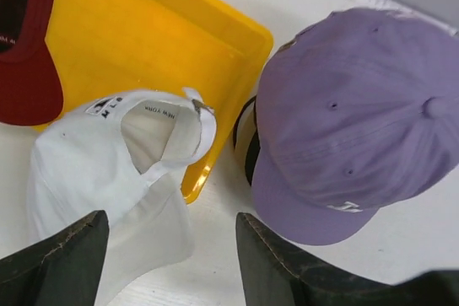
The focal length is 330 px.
Query: Which way, left or right, would I slide the gripper in a photo edit to move it away from the red cap at <0, 14>?
Result: right
Query: After mirroring the image top-to-bottom, which would appear higher, the red cap at <0, 14> or the white hat at <105, 158>?
Result: the white hat
Query: Between the red cap at <0, 14> and the white hat at <105, 158>, which would min() with key set to pixel x return, the white hat at <105, 158> or the red cap at <0, 14>?
Result: the red cap
Query: Which side, right or left, should the arm veer to avoid clipping the yellow tray at <124, 34>?
Result: right
